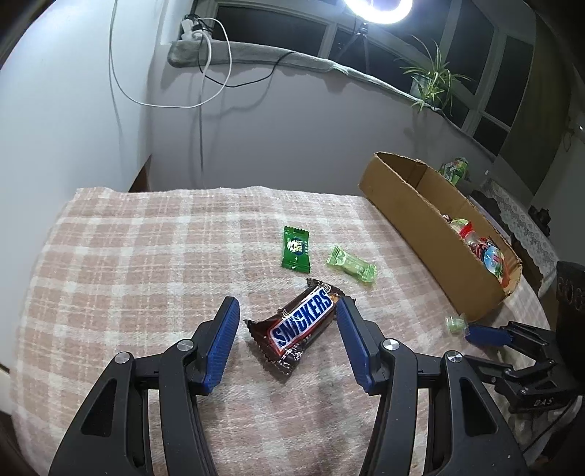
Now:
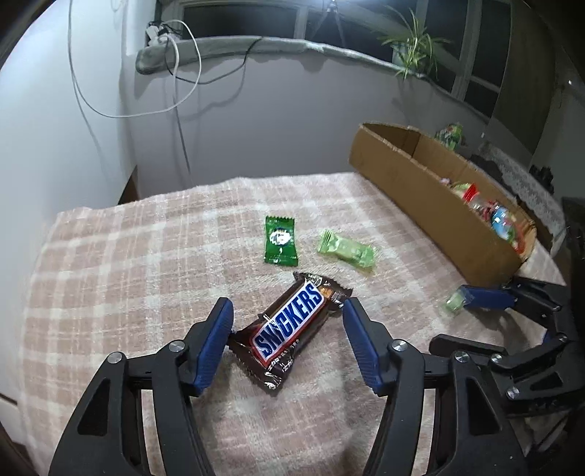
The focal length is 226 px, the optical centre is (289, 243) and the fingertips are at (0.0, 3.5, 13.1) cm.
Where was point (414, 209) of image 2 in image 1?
[413, 237]
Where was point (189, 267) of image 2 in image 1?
[212, 261]
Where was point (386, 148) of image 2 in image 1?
[395, 180]
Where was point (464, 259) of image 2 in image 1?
[454, 287]
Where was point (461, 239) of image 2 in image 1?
[453, 269]
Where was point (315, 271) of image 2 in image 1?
[324, 280]
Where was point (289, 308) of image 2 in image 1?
[305, 308]
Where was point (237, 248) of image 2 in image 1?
[257, 251]
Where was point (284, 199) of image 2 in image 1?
[300, 212]
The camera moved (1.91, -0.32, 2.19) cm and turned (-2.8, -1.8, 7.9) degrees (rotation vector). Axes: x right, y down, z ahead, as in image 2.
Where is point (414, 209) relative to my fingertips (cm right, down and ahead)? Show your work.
Same point in image 1: (413, 237)
Lens distortion: too large to triangulate
Depth by eye: about 21.3 cm
Right of the camera: about 13.5 cm
Down from the camera: about -3.7 cm
From the fingertips = (right, down, depth) - fingertips = (13.5, -3.7, 21.3) - (0.0, 3.5, 13.1) = (13.5, -7.2, 8.2) cm
Between the fingers? no
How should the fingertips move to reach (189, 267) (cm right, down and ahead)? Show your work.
Same point in image 1: (212, 261)
Lens distortion: too large to triangulate
Depth by eye: about 15.1 cm
Right of the camera: about -7.2 cm
Down from the camera: about 1.7 cm
From the fingertips = (right, down, depth) - fingertips = (-7.2, 1.7, 15.1) - (0.0, 3.5, 13.1) = (-7.2, -1.8, 2.0) cm
Between the fingers? no
